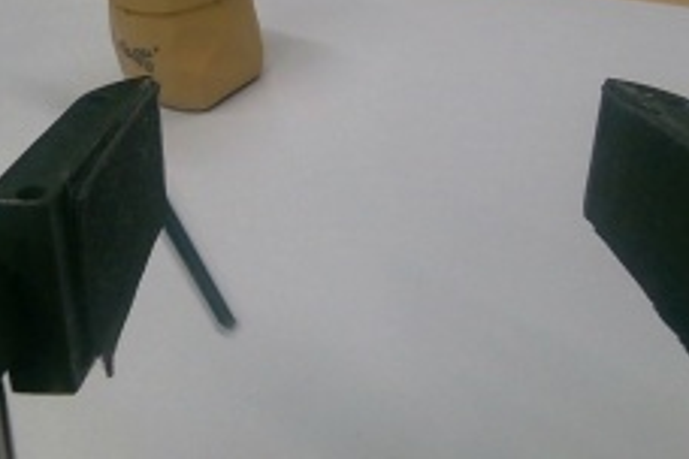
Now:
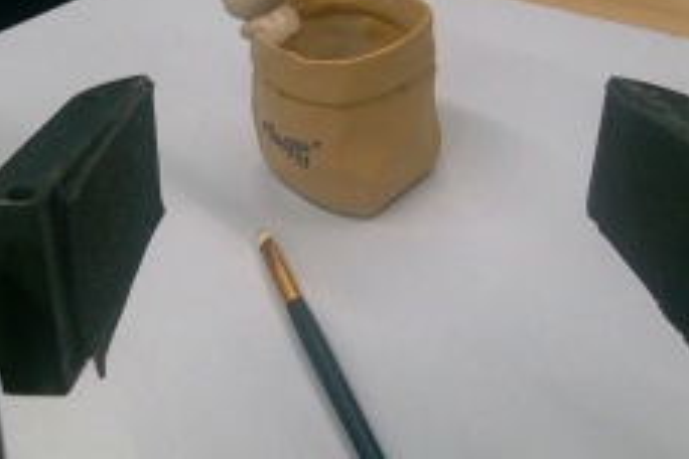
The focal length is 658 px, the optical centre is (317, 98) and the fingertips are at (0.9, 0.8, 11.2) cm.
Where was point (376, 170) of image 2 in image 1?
[205, 68]
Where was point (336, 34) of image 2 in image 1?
out of view
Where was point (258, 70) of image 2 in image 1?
[111, 0]
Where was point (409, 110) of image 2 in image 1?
[228, 19]
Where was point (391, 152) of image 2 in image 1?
[216, 53]
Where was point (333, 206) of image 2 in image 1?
[176, 104]
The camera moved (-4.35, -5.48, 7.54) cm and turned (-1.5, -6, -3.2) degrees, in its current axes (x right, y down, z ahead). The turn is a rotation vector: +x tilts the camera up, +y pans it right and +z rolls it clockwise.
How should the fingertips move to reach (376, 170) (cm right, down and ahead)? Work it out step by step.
Match in image 1: (205, 68)
Lens distortion: small
Corrected for the turn = (205, 68) rotated by (1.5, 6, 3.2) degrees = (277, 47)
Parallax in y = 47 - 170 = -123 px
Pixels from centre = 47 - 98 = -51 px
Depth = (focal length * move down - pixels from centre * move ahead) / parallax = (658 * (-5.48) - (-51) * 7.54) / (-123) = (-3605.84 - (-384.54)) / (-123) = -3221.3 / (-123) = 26.2 cm
Right of the camera = (x - centre x) * depth / focal length = (376 - 317) * 26.2 / 658 = 2.3 cm
Down from the camera = (y - centre y) * depth / focal length = (170 - 98) * 26.2 / 658 = 2.9 cm
From the fingertips = (right, down, depth) - fingertips = (2.3, 2.9, 26.2) - (0.9, 0.8, 11.2) = (1.4, 2.1, 15.0) cm
Is that point where the fingertips would close? no
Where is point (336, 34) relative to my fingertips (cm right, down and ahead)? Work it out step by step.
Match in image 1: out of view, so can't triangulate
Estimated depth ≈ 30.7 cm
Right of the camera = (x - centre x) * depth / focal length = (336 - 317) * 30.7 / 658 = 0.9 cm
Down from the camera = (y - centre y) * depth / focal length = (34 - 98) * 30.7 / 658 = -3.0 cm
From the fingertips = (right, down, depth) - fingertips = (0.9, -3.0, 30.7) - (0.9, 0.8, 11.2) = (0.0, -3.8, 19.5) cm
Is that point where the fingertips would close? no
